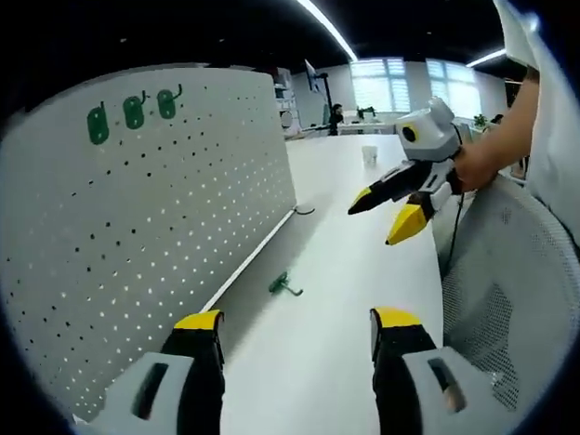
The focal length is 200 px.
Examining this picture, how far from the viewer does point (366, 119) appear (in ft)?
10.672

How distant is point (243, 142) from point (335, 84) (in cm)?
567.6

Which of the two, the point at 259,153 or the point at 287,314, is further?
the point at 259,153

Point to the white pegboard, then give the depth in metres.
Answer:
(134, 235), 0.182 metres

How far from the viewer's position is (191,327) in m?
0.078

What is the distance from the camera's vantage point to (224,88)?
0.912 feet

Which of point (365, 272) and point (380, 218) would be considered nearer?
point (365, 272)

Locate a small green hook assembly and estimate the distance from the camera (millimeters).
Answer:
(283, 284), 306 millimeters

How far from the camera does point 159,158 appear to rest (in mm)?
204

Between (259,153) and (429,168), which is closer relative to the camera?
(429,168)

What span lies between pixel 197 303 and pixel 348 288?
0.787ft

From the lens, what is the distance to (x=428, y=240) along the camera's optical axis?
12.61 inches

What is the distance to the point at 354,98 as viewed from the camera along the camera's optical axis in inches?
179.17

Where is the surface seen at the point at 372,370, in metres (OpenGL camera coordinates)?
(0.092, -0.174, -0.159)

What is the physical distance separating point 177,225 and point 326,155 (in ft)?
3.212

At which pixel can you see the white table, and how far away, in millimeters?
(349, 235), 396 millimeters

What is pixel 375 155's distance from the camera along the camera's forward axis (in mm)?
753

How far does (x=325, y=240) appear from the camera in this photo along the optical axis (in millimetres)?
401

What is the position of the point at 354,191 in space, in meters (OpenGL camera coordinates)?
(0.198, 0.079, -0.578)

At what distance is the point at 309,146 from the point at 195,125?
51.93 inches
